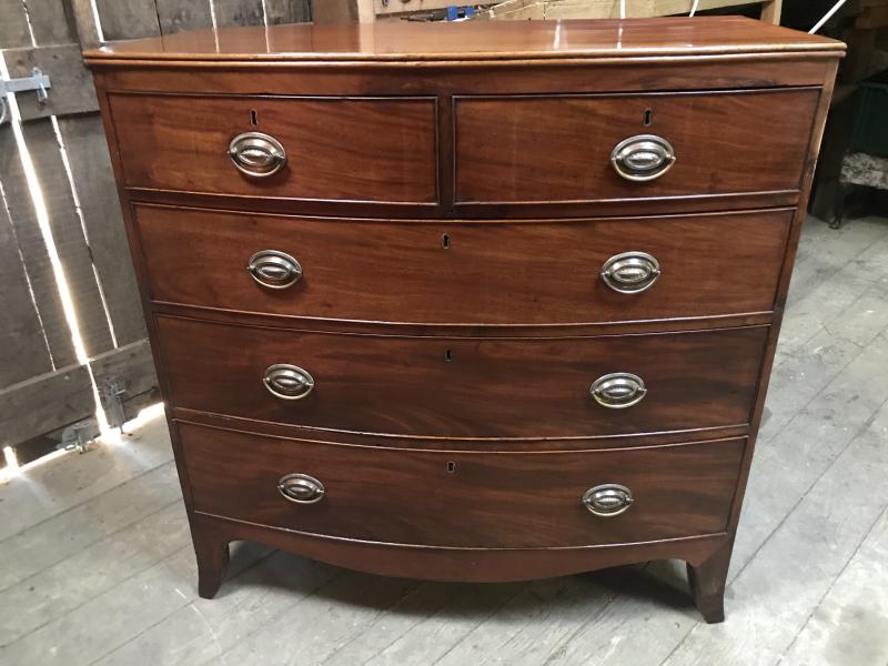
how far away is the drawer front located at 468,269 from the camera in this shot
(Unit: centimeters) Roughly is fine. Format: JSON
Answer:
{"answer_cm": 171}
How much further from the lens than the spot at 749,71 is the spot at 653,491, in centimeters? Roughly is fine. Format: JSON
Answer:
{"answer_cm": 31}
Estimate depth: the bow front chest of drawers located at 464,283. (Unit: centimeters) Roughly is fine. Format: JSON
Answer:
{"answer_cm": 172}
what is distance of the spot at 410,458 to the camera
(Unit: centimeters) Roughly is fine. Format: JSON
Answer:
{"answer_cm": 188}
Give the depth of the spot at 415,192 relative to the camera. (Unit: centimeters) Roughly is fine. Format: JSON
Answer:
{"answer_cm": 166}
